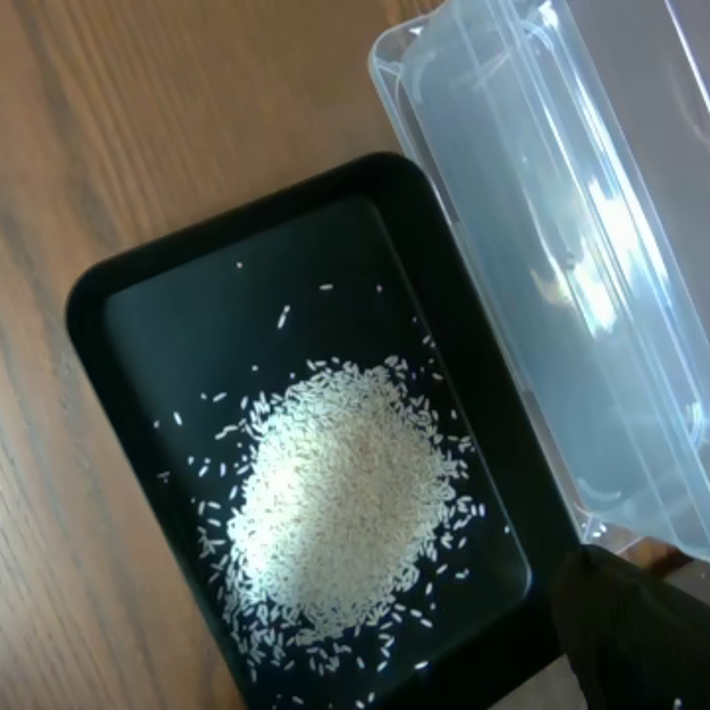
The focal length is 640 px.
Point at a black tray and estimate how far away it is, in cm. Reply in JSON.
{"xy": [172, 312], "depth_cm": 31.1}
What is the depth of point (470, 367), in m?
0.34
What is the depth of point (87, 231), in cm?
30.2
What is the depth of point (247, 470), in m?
0.32
